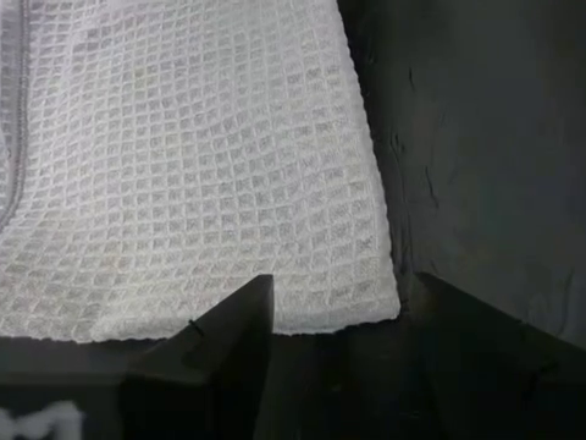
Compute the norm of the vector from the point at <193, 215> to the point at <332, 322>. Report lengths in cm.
around 6.8 centimeters

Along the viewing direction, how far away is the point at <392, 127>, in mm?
around 156 millimeters

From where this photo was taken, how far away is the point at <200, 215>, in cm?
around 15.5 centimeters

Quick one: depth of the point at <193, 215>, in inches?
around 6.2 inches

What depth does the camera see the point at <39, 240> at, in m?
around 0.168 meters

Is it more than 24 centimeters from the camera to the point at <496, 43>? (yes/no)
no

